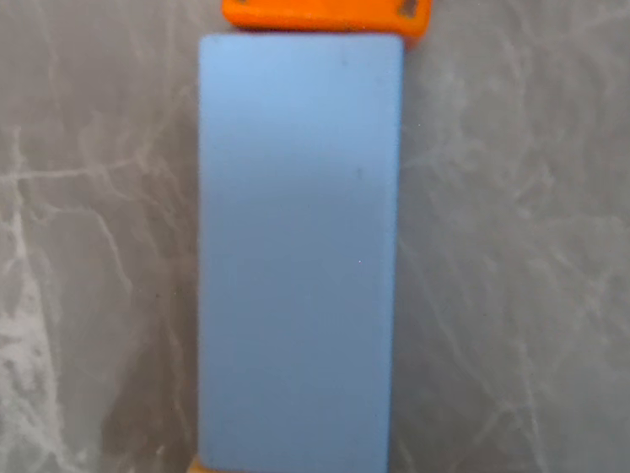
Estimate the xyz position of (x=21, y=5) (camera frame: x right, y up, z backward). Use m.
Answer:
(-0.050, 0.037, -0.094)

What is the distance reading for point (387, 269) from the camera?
8.0 cm

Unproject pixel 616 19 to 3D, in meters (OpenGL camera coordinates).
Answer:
(0.046, 0.031, -0.087)

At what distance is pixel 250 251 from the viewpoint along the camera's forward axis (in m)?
0.082

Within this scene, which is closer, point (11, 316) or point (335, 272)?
point (335, 272)

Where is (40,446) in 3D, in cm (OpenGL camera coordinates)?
(-5.1, -3.6, -10.5)

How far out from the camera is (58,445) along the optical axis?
0.344ft

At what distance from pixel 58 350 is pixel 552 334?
0.086 metres

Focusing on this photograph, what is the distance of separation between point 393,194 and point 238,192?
0.072 ft

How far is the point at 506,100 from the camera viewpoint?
90mm

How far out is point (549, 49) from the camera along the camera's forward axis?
8.8 centimetres

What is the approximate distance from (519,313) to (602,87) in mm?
36

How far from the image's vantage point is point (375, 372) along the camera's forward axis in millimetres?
83

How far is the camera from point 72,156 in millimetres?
97

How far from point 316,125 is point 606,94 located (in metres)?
0.047

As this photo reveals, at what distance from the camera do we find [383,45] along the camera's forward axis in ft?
0.248

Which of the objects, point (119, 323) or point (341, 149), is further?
point (119, 323)

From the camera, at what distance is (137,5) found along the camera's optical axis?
0.303ft

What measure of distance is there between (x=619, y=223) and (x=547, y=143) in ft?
0.054

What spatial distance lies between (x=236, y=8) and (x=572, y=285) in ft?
0.216
